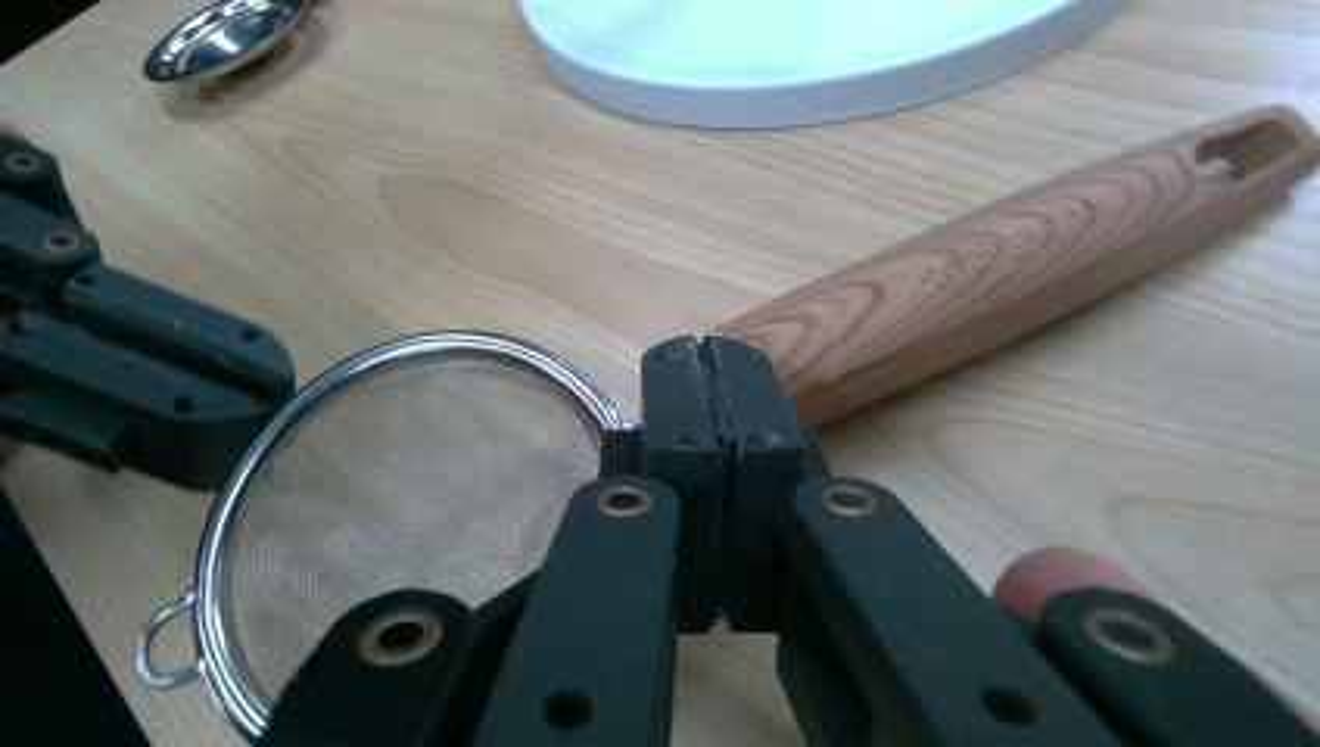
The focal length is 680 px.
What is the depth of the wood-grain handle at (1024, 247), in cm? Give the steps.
Real size ≈ 2.2 cm
Edges: (1004, 200), (1056, 317)
Size in the image = √((1056 − 1004)² + (317 − 200)²) = 128 px
Distance from the camera = focal length × real size / size in the image = 680 × 2.2 / 128 = 11.7 cm
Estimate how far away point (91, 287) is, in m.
0.12
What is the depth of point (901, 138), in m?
0.16
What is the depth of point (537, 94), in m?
0.21
